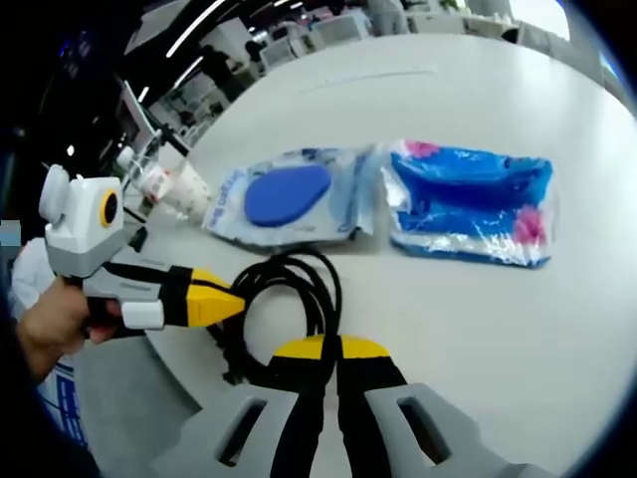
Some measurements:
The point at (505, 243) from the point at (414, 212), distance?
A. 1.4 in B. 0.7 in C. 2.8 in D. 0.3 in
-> C
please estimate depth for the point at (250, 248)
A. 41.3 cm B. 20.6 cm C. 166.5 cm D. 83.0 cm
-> B
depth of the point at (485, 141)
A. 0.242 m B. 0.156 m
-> B
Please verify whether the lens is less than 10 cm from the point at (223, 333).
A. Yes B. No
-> B
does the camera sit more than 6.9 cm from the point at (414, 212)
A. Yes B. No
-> A
